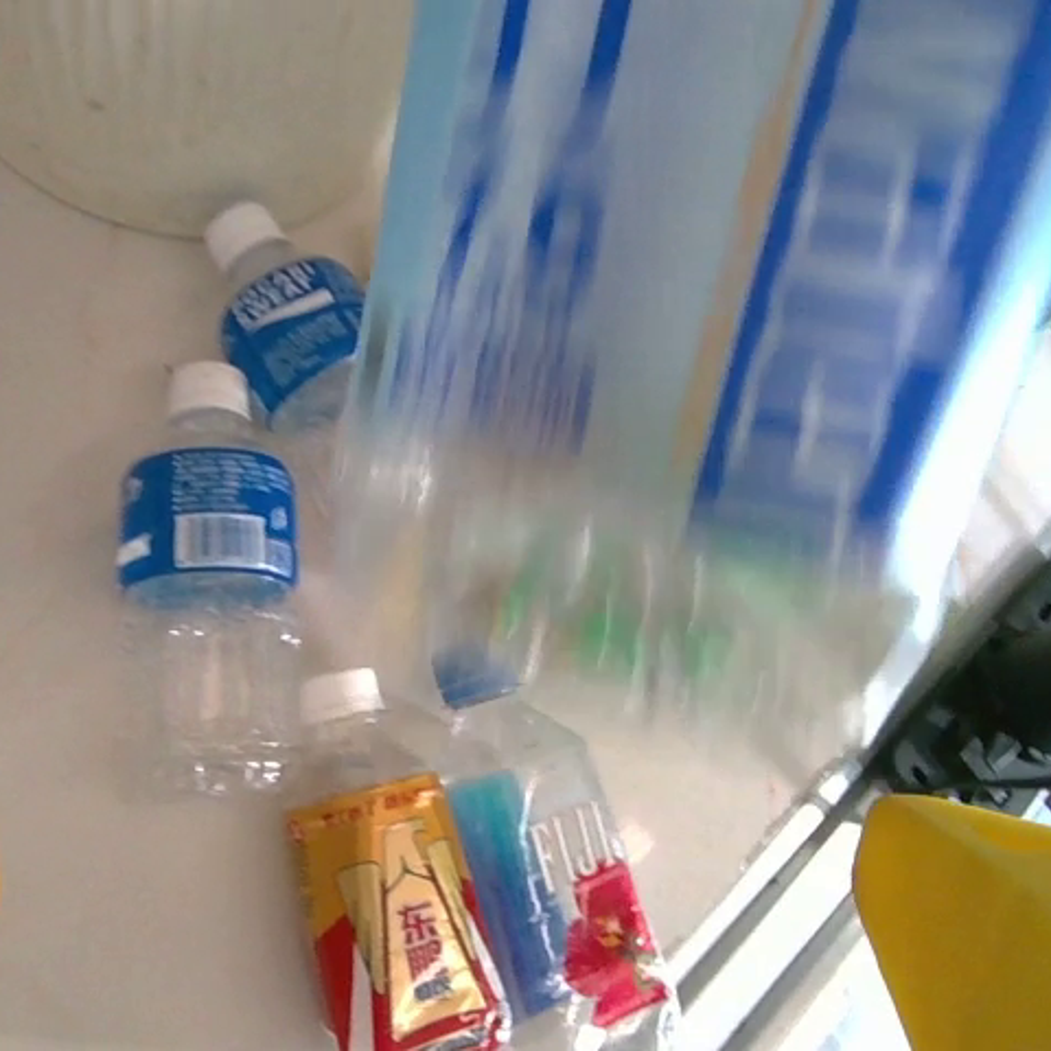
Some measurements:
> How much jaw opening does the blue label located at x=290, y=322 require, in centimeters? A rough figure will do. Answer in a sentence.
The span of the blue label located at x=290, y=322 from edge to edge is 6 centimeters.
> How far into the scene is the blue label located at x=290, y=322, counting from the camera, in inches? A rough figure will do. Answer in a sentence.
The estimated depth of the blue label located at x=290, y=322 from the camera is 13 inches.
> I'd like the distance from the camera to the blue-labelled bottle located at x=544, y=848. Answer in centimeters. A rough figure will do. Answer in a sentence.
Looking through the camera, the blue-labelled bottle located at x=544, y=848 is about 30 centimeters away.
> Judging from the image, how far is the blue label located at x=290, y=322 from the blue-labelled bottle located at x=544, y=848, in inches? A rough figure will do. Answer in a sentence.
The estimated distance from the blue-labelled bottle located at x=544, y=848 to the blue label located at x=290, y=322 is 8 inches.
